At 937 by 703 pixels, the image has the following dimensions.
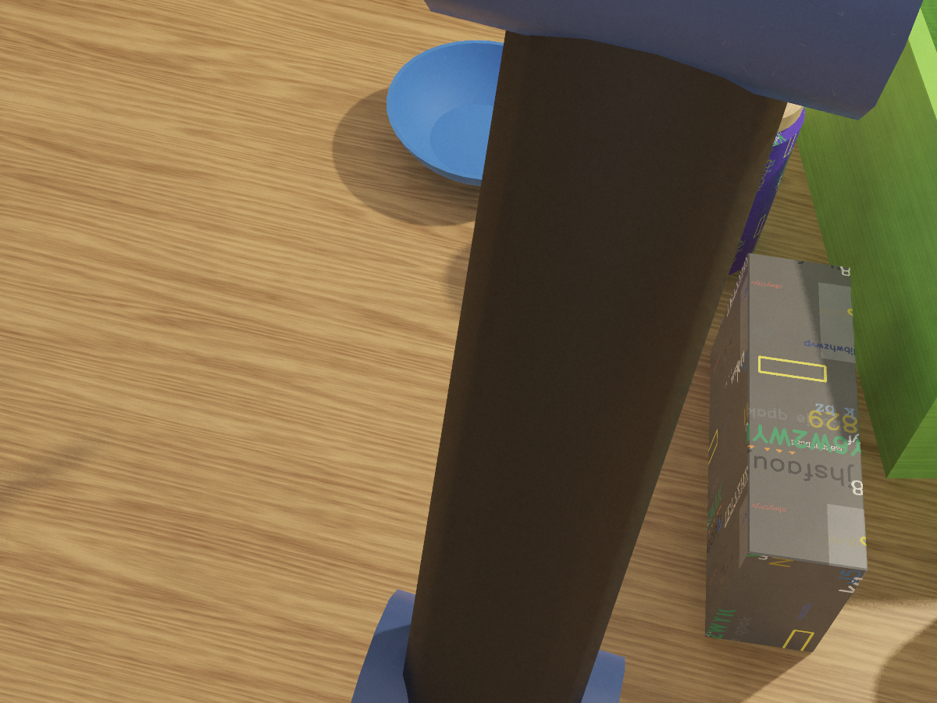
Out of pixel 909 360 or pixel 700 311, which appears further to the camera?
pixel 909 360

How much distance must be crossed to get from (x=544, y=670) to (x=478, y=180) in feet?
1.519

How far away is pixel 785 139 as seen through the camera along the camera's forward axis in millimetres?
789

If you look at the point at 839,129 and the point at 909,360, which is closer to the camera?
the point at 909,360

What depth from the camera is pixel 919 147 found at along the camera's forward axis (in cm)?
76.2

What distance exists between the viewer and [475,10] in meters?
0.296

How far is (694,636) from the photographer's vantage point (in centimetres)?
73.6

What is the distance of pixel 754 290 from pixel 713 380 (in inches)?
3.38

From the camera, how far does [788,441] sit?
700 millimetres

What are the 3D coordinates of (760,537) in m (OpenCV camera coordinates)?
(0.141, 0.089, 0.665)

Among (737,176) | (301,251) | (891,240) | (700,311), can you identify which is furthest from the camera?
(301,251)

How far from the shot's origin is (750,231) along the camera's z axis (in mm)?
851

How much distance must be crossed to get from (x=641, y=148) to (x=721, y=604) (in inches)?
17.44

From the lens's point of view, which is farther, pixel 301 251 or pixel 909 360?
pixel 301 251

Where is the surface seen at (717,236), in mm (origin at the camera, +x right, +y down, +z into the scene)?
(60, -28, 336)

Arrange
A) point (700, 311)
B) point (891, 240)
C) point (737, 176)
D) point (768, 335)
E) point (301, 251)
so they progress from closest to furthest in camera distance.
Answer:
point (737, 176), point (700, 311), point (768, 335), point (891, 240), point (301, 251)

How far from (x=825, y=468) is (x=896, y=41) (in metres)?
0.455

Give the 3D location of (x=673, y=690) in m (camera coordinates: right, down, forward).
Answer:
(0.106, 0.176, 0.717)

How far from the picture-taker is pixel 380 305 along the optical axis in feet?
2.793

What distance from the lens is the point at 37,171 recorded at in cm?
89.3

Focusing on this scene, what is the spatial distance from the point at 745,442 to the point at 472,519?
0.316 meters

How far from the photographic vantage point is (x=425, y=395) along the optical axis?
2.671ft

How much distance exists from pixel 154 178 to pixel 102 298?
0.102m
